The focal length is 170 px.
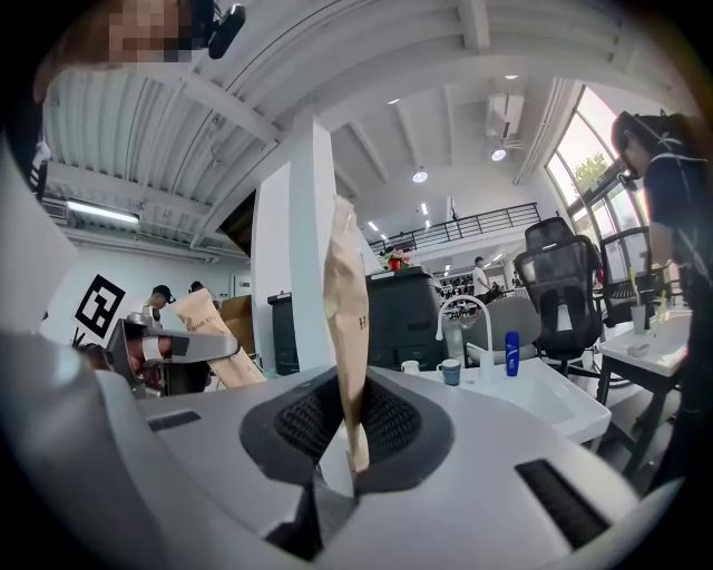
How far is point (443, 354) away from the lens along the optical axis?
832mm

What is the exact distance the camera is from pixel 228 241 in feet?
9.309

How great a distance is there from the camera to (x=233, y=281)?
3.593m

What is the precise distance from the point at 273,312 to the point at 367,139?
5496mm

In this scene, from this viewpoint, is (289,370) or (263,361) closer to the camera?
(289,370)

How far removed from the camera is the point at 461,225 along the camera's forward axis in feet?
17.744

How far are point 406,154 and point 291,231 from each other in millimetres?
5893

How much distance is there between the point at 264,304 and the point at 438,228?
6.446 meters

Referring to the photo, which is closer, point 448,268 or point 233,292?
point 233,292

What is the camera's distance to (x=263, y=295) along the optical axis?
4.892 feet

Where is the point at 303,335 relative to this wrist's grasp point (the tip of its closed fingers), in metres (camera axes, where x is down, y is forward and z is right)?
(0.216, 0.698, -0.255)

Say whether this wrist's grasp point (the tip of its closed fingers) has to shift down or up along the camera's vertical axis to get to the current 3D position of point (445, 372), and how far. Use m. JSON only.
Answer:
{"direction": "down", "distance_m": 0.312}

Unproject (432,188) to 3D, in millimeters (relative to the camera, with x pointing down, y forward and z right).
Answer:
(-3407, 5342, 2805)

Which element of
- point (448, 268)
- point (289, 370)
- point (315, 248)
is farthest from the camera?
point (448, 268)

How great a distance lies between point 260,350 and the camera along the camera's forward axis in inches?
52.87

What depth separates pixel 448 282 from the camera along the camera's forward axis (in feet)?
20.407

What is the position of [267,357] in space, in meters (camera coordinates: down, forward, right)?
(0.694, 1.363, -0.802)

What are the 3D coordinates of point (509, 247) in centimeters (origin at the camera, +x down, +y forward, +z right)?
(-124.8, 474.6, 555.1)

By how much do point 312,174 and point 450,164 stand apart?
6.407 meters

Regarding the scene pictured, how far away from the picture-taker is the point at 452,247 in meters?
5.377

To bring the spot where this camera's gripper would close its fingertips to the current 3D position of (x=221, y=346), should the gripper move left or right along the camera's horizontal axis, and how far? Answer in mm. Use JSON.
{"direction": "left", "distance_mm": 142}

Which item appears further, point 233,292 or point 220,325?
point 233,292

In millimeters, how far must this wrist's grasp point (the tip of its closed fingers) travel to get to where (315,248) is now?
763

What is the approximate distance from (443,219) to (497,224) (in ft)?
6.448

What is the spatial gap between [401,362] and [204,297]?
929 millimetres

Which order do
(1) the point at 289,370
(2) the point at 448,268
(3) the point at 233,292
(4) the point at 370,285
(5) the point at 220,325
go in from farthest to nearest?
(2) the point at 448,268
(3) the point at 233,292
(1) the point at 289,370
(4) the point at 370,285
(5) the point at 220,325

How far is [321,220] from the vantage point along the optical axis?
0.865 m
